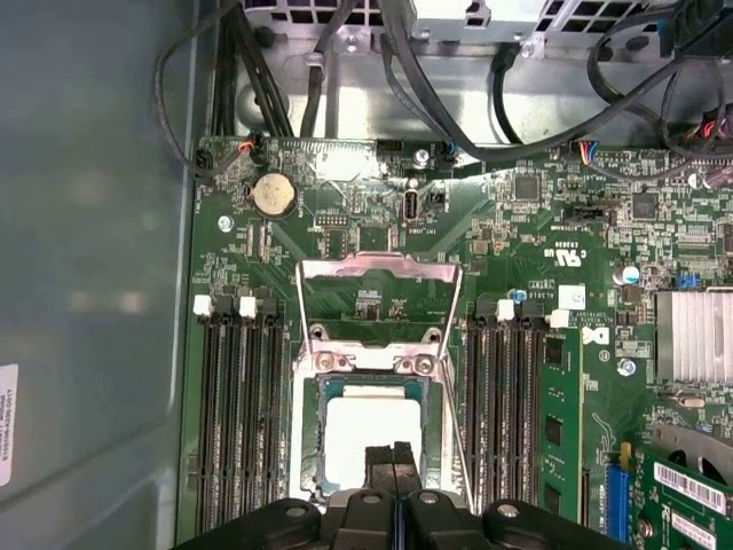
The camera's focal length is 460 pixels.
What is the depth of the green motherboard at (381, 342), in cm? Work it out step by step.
Real size ≈ 22.5 cm
Endpoints: (188, 339), (659, 347)
Size in the image = sqrt((659 - 188)^2 + (347 - 339)^2) = 471 px
Depth = focal length * real size / size in the image = 460 * 22.5 / 471 = 22.0 cm
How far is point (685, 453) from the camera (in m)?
0.174
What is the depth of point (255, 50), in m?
0.232
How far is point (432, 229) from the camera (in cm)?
22.0
